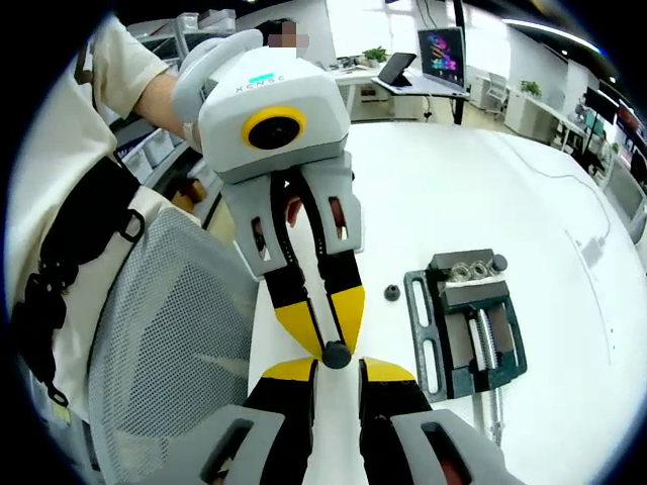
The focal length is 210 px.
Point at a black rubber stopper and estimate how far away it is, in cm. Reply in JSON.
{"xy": [336, 358], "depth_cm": 12.1}
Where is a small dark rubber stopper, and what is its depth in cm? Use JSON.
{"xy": [499, 263], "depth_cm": 16.7}
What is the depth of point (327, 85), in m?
0.065
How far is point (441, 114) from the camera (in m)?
2.156
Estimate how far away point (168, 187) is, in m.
1.151
